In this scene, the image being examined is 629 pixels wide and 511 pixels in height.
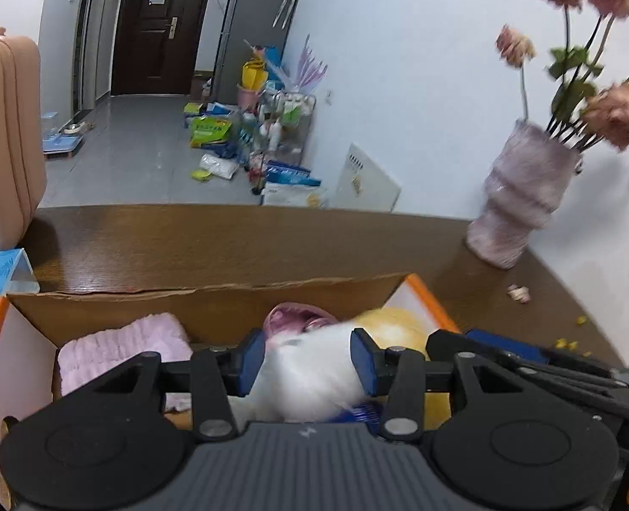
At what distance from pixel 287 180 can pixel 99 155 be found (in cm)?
156.5

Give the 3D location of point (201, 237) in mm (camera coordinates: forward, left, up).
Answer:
(350, 129, 21)

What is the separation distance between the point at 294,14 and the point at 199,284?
2698 mm

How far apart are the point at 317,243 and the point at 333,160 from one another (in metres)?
1.233

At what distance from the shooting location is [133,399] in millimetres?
64

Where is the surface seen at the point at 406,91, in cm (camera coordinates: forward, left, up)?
(101.8, -33.8, 59.9)

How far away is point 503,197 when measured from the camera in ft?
1.403

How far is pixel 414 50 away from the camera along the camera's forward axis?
95.1cm

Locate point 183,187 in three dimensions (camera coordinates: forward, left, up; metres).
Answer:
(1.850, 0.817, 0.427)

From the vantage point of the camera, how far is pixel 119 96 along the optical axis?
322.6 centimetres

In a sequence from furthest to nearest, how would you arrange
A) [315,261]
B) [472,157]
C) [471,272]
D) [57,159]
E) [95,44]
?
[95,44]
[57,159]
[472,157]
[471,272]
[315,261]

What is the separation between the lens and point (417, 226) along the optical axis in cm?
51.0

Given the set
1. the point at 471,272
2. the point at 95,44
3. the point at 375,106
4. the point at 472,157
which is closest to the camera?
the point at 471,272

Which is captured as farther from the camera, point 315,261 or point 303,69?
point 303,69

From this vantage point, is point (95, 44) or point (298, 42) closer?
point (298, 42)

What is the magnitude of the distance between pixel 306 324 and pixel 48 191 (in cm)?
214.5

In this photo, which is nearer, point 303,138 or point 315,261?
point 315,261

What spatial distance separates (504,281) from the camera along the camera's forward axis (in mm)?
451

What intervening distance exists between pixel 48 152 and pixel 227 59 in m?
1.640

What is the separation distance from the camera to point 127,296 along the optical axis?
0.182 meters

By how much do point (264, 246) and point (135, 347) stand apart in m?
0.211

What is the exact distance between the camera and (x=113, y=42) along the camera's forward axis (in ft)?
9.045

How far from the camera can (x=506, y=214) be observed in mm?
437
